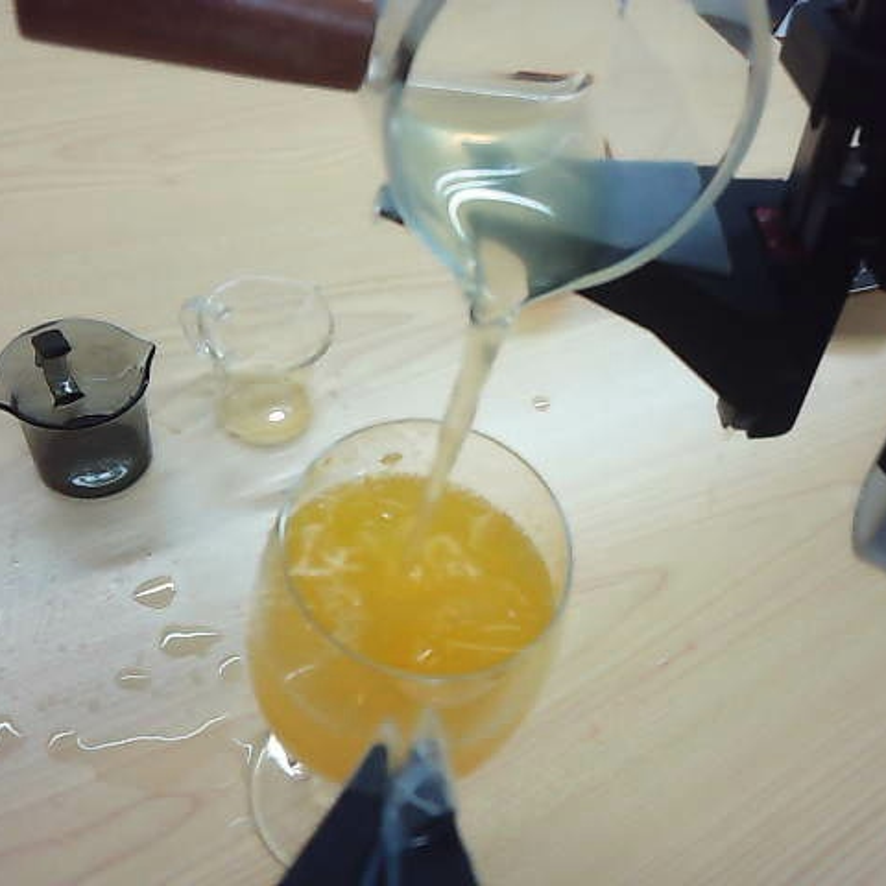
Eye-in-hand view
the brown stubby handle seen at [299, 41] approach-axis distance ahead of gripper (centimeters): 6.4
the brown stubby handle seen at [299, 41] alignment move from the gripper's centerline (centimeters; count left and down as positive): [1.6, -7.2]
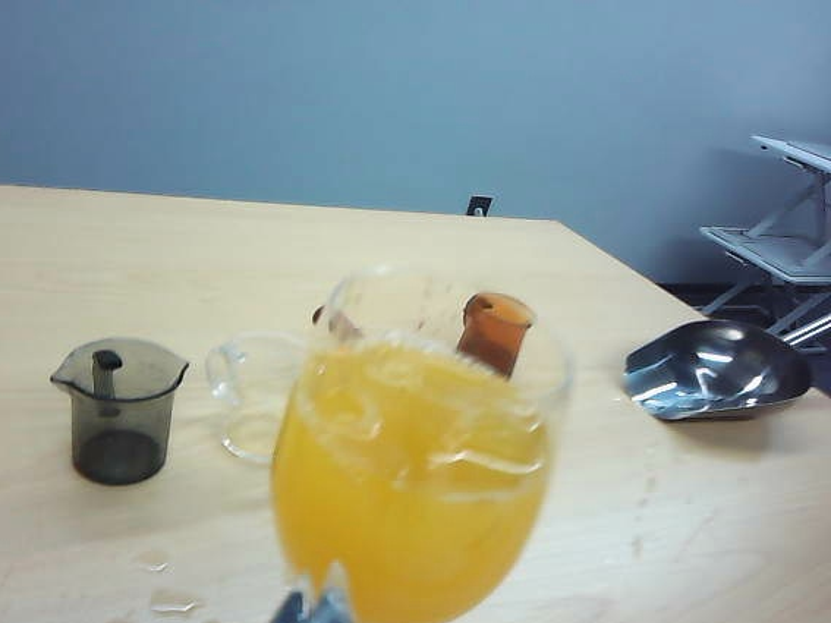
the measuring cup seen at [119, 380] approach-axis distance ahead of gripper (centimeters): 25.8
